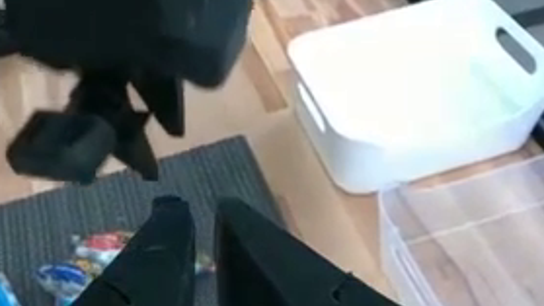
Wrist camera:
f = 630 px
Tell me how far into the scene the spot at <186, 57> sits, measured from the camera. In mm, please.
~319mm
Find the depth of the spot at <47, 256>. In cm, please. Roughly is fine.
~53cm
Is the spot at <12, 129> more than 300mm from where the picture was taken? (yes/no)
yes
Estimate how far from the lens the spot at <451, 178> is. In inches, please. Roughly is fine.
~23in
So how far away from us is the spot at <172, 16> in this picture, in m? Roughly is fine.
~0.32m
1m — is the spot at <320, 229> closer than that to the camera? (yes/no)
yes
